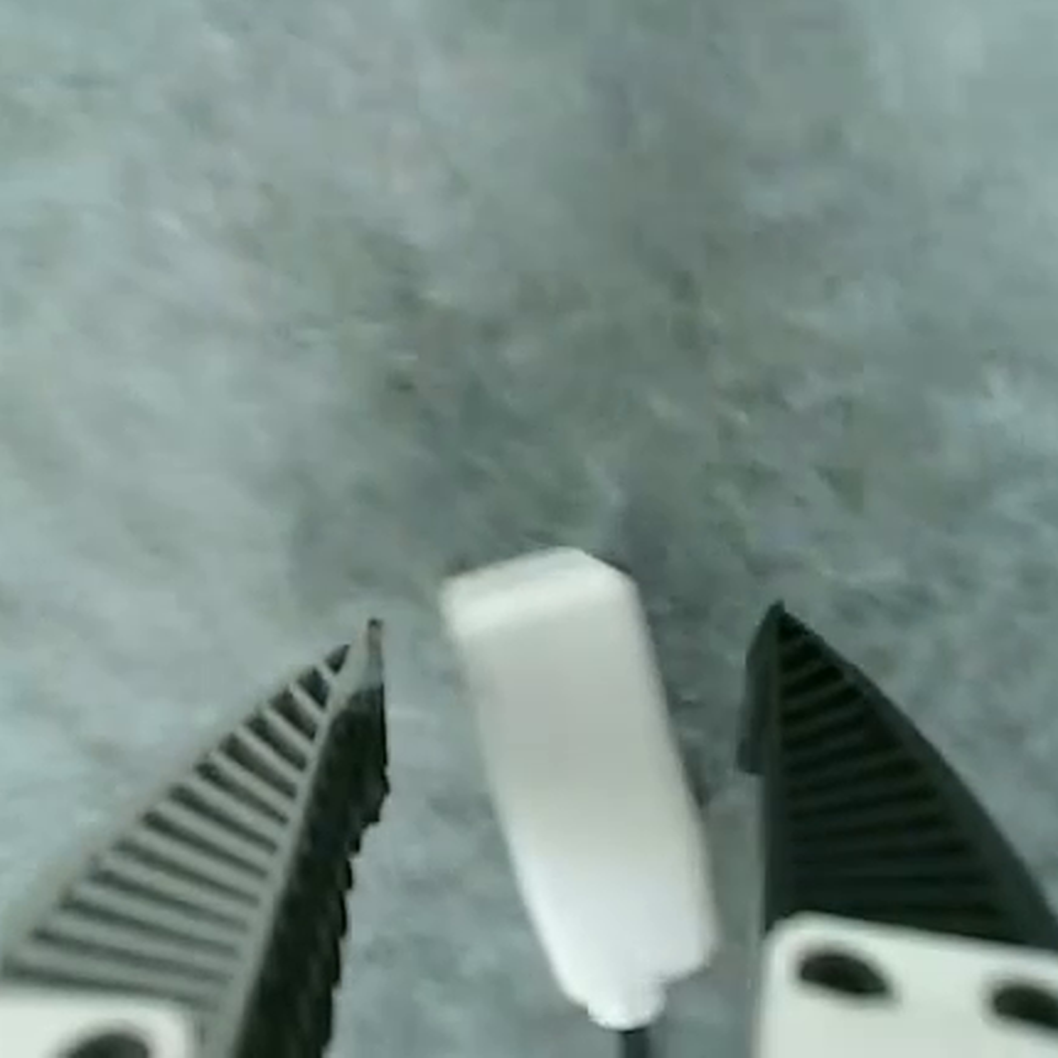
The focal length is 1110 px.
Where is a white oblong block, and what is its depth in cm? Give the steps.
Position in the image: (581, 788)
Endpoints: (495, 815), (683, 763)
Size in the image = sqrt((683 - 495)^2 + (815 - 763)^2) = 195 px
Actual size ≈ 2.3 cm
Depth = focal length * actual size / size in the image = 1110 * 2.3 / 195 = 13.1 cm
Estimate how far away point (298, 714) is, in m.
0.110
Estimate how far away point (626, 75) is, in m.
0.157
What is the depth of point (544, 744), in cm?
12.8
